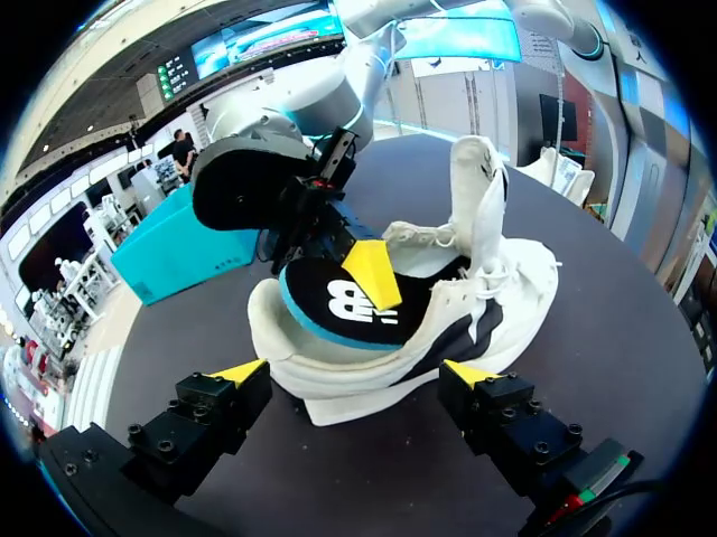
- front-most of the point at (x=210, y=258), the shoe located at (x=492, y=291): The shoe located at (x=492, y=291)
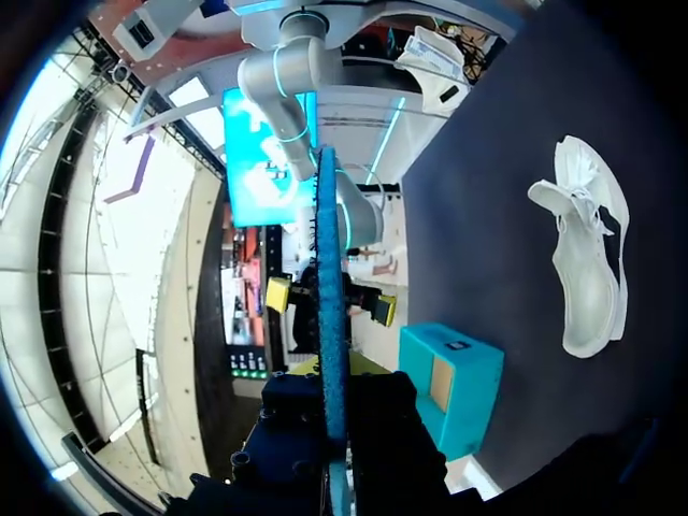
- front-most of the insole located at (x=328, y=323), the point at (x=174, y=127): The insole located at (x=328, y=323)
